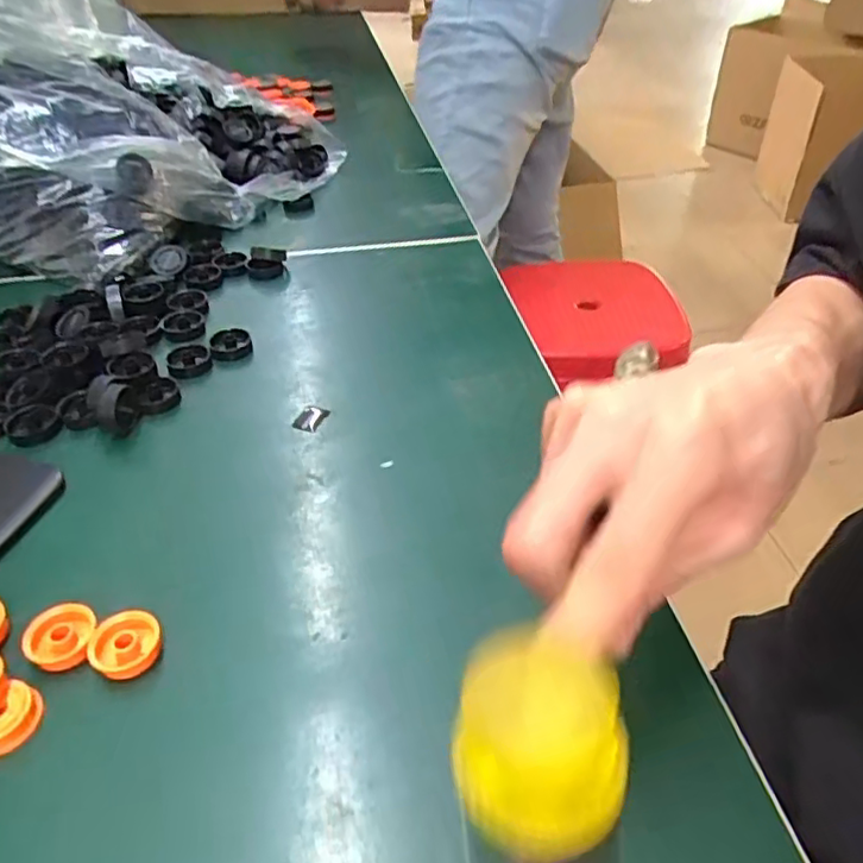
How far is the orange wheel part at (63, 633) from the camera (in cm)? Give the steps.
Endpoints: (21, 637), (91, 637)
Actual size ≈ 2.7 cm
Apparent size = 91 − 21 = 70 px
Focal length ≈ 700 px
Distance from the camera = focal length × actual size / apparent size = 700 × 2.7 / 70 = 27.0 cm
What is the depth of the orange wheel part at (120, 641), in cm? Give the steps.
Endpoints: (87, 647), (162, 647)
Actual size ≈ 3.0 cm
Apparent size = 162 − 87 = 75 px
Distance from the camera = focal length × actual size / apparent size = 700 × 3.0 / 75 = 28.0 cm
